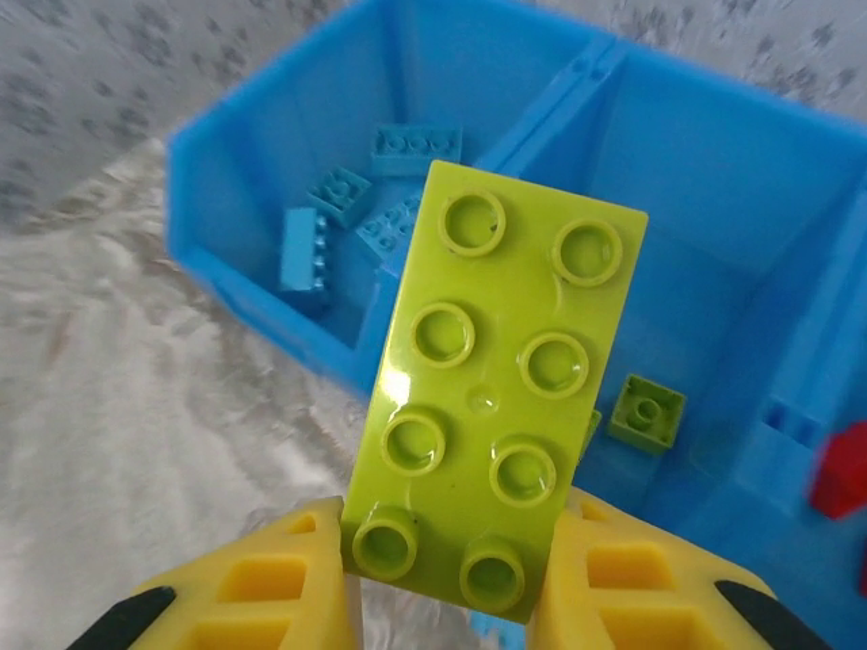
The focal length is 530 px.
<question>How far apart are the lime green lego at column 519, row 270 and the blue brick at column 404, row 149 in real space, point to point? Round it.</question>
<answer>0.33 m</answer>
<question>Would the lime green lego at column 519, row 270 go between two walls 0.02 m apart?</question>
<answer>no</answer>
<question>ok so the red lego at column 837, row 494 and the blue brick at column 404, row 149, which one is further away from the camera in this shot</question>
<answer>the blue brick</answer>
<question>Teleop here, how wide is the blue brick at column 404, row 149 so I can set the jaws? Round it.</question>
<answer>0.04 m</answer>
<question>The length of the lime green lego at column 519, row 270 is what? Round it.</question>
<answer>0.06 m</answer>
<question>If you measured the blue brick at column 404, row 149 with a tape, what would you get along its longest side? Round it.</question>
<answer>0.06 m</answer>
